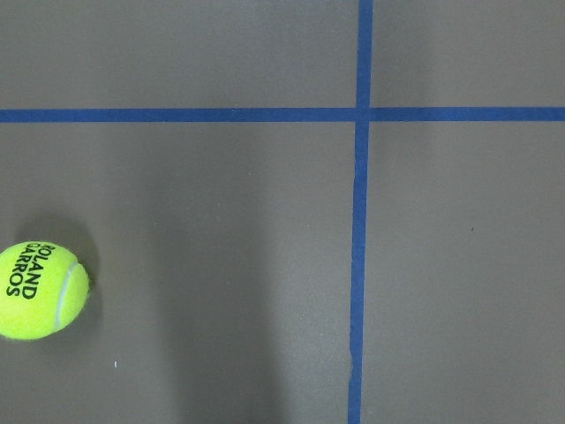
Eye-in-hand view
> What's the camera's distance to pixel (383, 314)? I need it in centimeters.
31.4 centimetres
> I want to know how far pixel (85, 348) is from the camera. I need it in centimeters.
33.2 centimetres
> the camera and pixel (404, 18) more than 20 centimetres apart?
yes
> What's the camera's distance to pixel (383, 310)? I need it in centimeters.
31.3 centimetres
